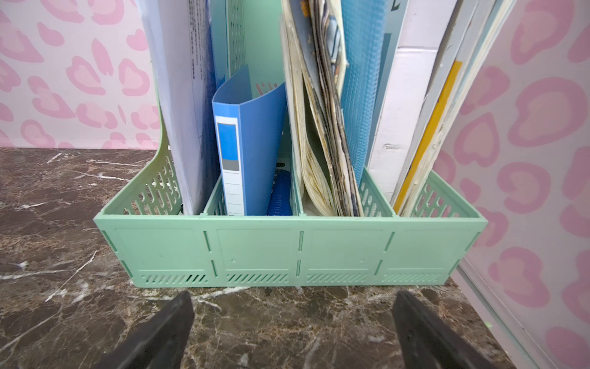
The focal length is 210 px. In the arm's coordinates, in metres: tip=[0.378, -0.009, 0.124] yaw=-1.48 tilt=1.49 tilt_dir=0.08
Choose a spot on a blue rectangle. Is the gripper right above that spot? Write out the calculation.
Blue rectangle: pixel (228, 136)
Spot straight below the gripper: below the picture
Offset right in the picture ≈ -0.049 m
Offset up in the picture ≈ 0.090 m
Picture right, in the arm's axes = (cos(yaw), sin(yaw)) = (cos(-1.48), sin(-1.48)) = (0.091, -0.996)
Picture up, in the arm's axes = (-sin(yaw), cos(yaw)) = (0.996, 0.091)
Move = offset right × picture right + offset up × picture up = -0.049 × (0.091, -0.996) + 0.090 × (0.996, 0.091) = (0.085, 0.057) m
Goal = tip + move = (0.378, -0.009) + (0.085, 0.057) = (0.463, 0.048) m
Distance to move = √(0.085² + 0.057²) = 0.102 m
Lined up (within 0.02 m)? 0.102 ≥ 0.02, so no
